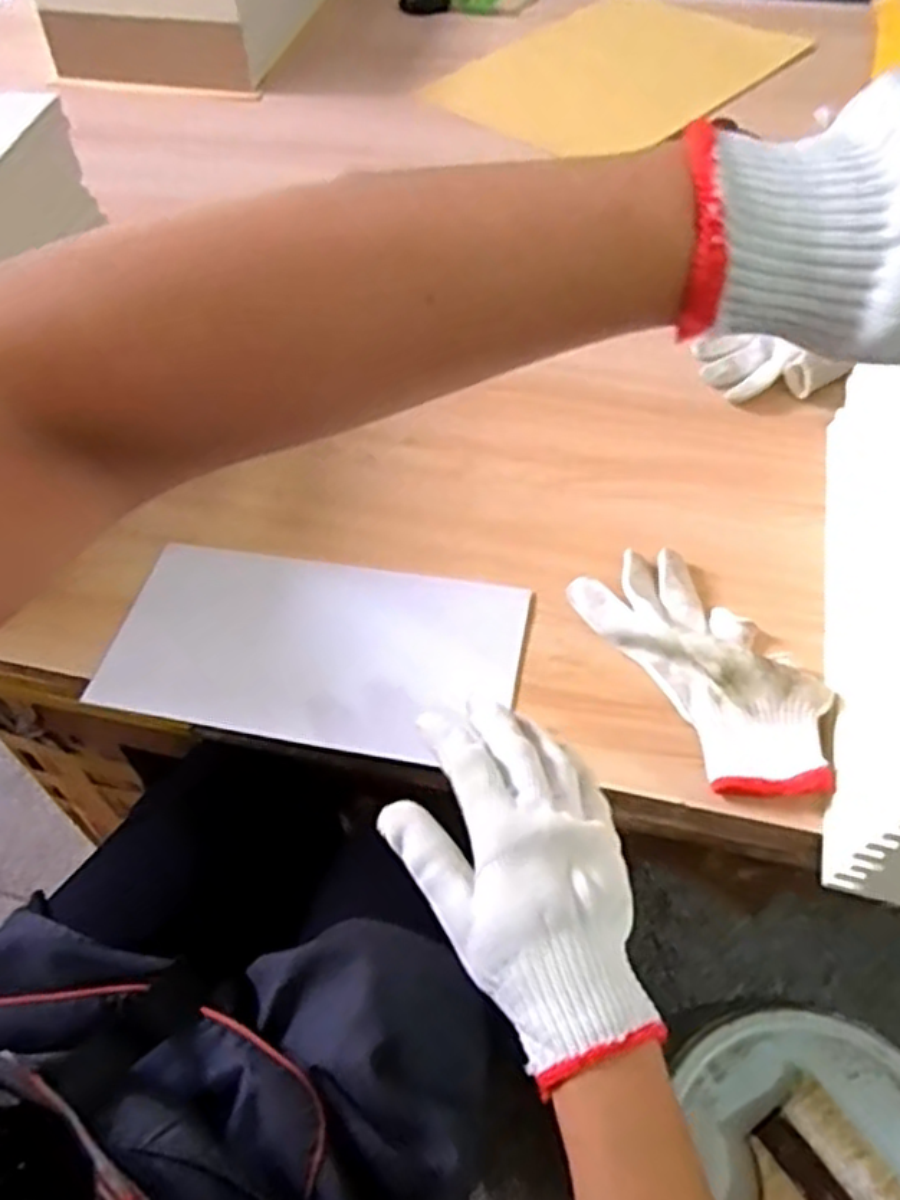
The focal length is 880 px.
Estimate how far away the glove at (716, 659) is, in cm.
53.9
